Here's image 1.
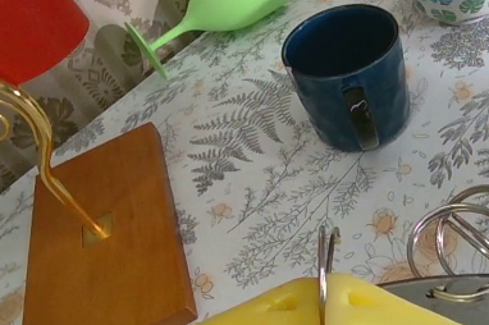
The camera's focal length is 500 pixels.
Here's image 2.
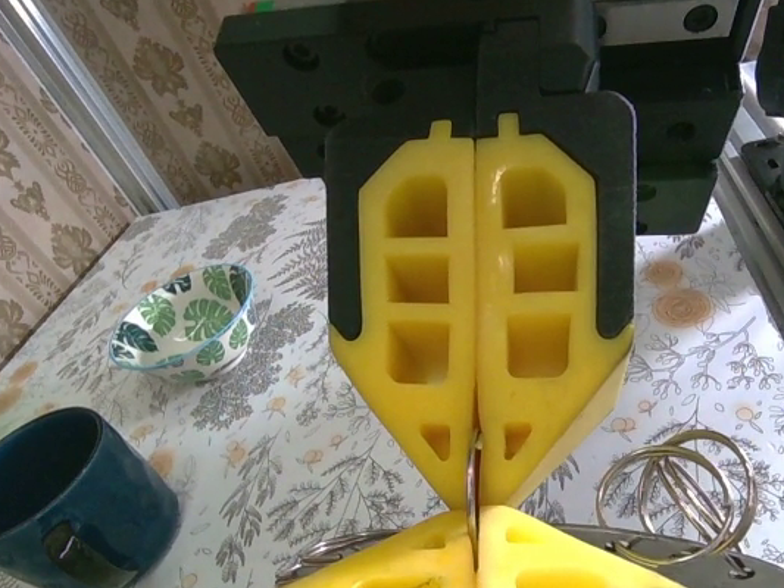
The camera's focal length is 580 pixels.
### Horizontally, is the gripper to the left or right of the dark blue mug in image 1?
Left

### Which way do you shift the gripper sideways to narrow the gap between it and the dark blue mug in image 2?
Left

